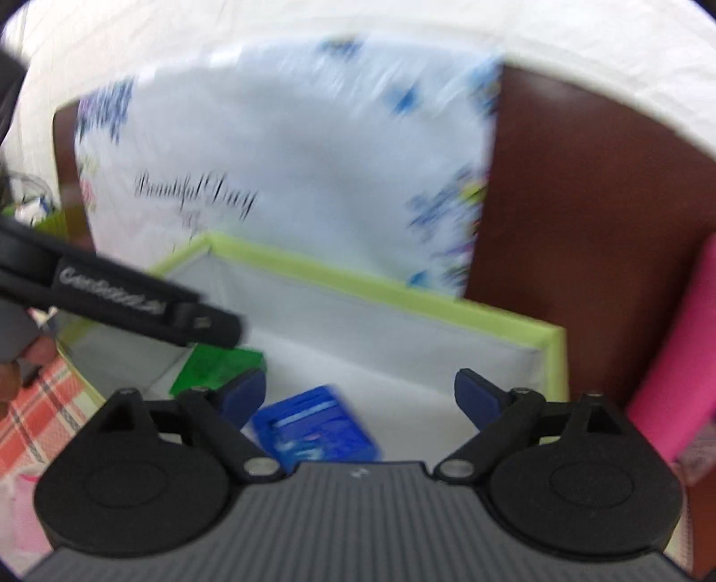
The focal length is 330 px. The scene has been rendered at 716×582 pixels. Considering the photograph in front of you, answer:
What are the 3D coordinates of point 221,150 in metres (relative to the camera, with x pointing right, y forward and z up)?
(-0.109, 0.232, 0.111)

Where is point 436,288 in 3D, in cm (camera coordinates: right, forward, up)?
(5.1, 21.8, 0.1)

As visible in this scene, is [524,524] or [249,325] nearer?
[524,524]

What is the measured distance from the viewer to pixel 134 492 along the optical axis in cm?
4.0

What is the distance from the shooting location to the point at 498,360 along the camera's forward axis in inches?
8.03

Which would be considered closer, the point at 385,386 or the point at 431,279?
the point at 431,279

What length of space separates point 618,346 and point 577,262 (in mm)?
77

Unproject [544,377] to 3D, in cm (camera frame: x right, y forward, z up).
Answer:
(10.3, 16.0, -4.9)

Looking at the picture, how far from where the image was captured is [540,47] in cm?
14.0

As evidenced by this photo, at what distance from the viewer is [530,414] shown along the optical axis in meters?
0.074

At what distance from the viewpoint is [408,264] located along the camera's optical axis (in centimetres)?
21.9

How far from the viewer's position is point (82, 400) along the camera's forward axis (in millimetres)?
201

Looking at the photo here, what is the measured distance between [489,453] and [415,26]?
0.227 meters

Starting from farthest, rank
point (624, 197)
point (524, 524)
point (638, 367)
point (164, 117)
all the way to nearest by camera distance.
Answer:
1. point (164, 117)
2. point (638, 367)
3. point (624, 197)
4. point (524, 524)

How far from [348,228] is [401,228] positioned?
37 mm

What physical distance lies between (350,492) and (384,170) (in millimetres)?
182

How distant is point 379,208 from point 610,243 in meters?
0.150

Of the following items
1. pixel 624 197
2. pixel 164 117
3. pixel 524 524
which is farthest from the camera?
pixel 164 117

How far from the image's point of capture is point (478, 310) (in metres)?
0.195

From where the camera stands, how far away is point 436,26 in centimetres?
15.7

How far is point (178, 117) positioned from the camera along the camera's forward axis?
23.2 cm

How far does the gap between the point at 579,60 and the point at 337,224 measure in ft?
0.657

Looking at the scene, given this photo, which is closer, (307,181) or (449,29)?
(449,29)
